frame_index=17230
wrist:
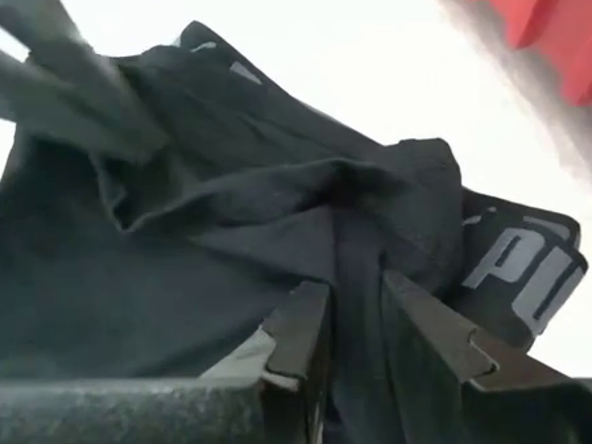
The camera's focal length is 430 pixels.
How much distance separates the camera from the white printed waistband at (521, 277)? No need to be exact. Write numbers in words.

Eleven centimetres.

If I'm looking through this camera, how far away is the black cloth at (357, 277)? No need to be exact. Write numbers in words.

Twelve centimetres.

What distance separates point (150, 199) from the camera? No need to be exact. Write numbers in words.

Fifteen centimetres.

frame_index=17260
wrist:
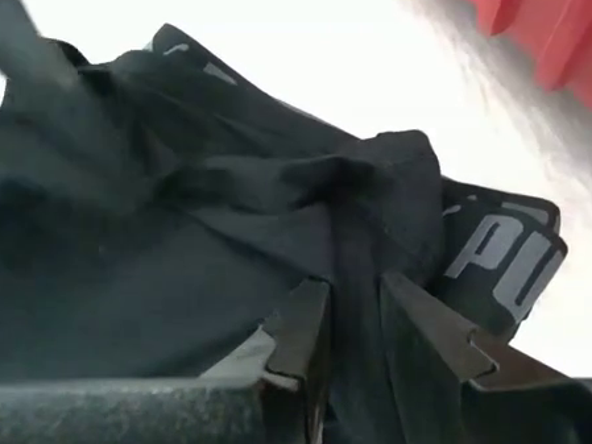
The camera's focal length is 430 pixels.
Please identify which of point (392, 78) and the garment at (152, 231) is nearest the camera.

The garment at (152, 231).

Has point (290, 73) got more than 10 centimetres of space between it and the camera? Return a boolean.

True

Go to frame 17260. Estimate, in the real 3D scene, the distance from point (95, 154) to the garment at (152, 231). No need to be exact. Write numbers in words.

Three centimetres.

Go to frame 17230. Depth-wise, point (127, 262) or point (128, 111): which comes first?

Point (128, 111).

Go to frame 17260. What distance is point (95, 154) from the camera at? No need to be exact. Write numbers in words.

Twelve centimetres.

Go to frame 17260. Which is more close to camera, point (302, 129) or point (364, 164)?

Point (364, 164).

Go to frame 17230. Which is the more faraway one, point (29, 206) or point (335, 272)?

Point (29, 206).

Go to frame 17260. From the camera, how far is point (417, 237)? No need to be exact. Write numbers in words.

Twelve centimetres.

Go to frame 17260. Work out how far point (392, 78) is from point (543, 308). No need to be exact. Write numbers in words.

Eleven centimetres.

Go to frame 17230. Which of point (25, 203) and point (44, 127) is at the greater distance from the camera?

Point (25, 203).

